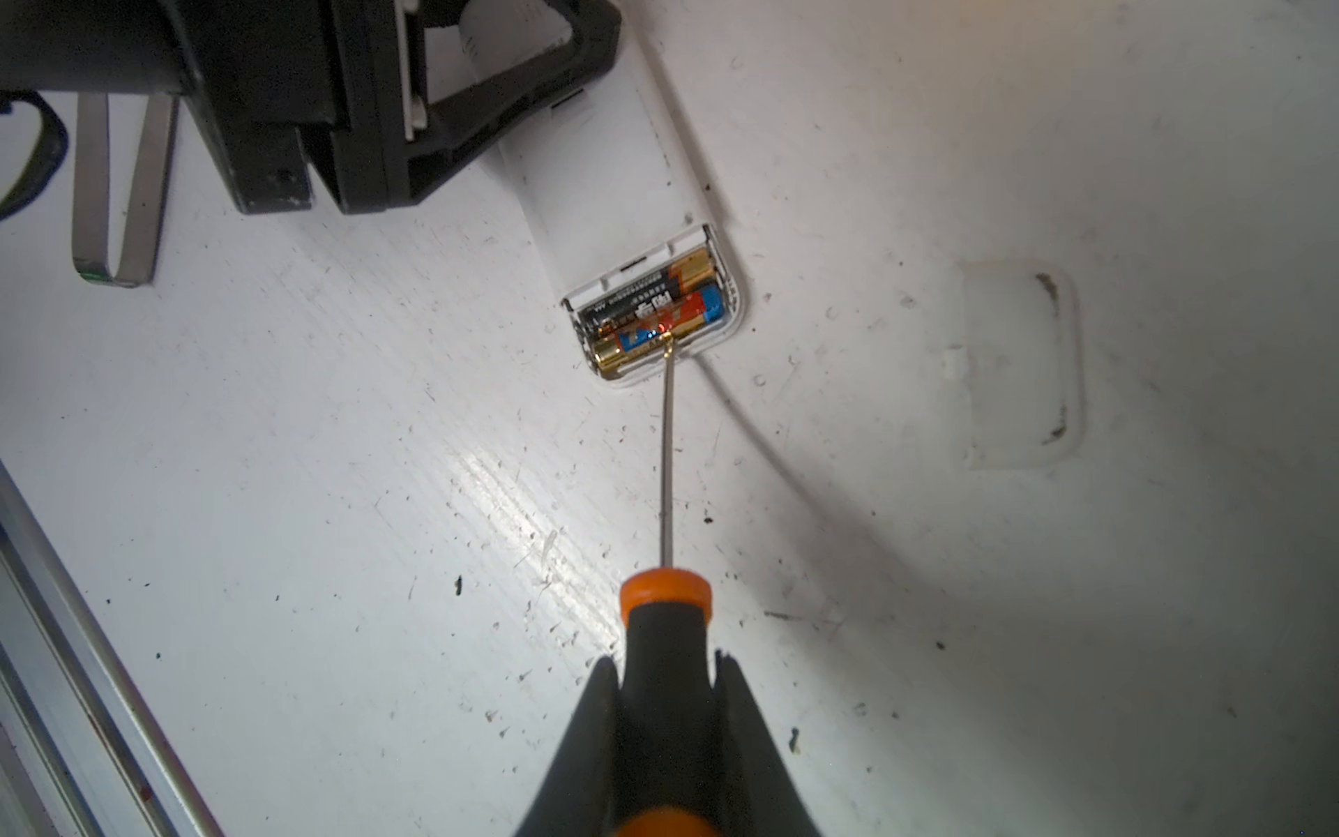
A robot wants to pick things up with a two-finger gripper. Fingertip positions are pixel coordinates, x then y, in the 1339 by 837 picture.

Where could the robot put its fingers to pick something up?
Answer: [[902, 377], [1109, 348]]

